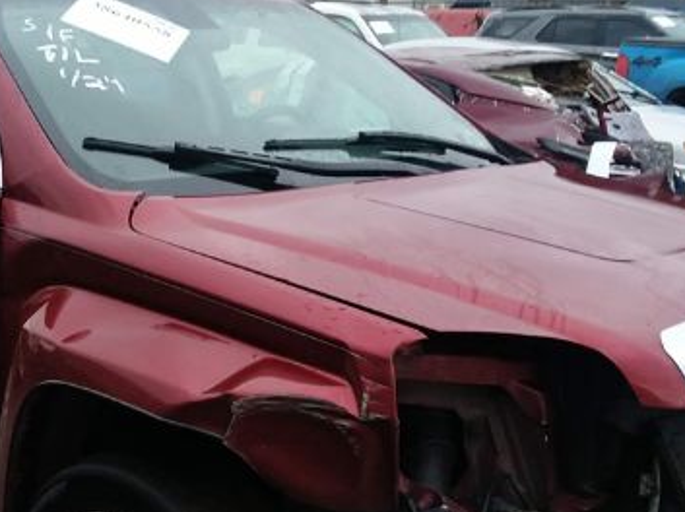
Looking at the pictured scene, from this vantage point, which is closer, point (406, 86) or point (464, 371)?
point (464, 371)

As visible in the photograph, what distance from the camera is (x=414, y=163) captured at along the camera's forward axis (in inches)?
134

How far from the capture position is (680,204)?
11.1 feet

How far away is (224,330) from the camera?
8.09ft

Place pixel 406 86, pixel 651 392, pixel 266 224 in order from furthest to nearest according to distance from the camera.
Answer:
pixel 406 86 → pixel 266 224 → pixel 651 392

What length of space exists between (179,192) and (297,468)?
849 mm

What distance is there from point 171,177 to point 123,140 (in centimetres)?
19

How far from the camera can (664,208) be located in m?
3.28

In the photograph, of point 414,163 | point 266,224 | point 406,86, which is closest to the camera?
point 266,224

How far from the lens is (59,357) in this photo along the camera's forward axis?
2633 mm

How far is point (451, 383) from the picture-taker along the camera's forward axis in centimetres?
239

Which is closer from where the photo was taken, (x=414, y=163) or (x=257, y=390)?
(x=257, y=390)

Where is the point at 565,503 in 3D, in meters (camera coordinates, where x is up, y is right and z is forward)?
(-0.48, 0.43, 2.44)

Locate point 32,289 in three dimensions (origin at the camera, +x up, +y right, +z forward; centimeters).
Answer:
(-8, -72, 283)

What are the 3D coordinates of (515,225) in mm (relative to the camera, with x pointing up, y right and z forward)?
(66, 390, 2892)

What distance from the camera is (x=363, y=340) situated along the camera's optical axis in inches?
89.2

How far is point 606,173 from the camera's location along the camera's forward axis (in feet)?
13.9

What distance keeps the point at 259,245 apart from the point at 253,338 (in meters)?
0.26

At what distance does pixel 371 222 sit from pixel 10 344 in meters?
0.90

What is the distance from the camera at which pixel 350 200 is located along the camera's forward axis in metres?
2.94

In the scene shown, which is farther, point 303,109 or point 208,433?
point 303,109

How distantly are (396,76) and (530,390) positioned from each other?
6.27 ft

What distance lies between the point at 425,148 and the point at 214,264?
3.88ft
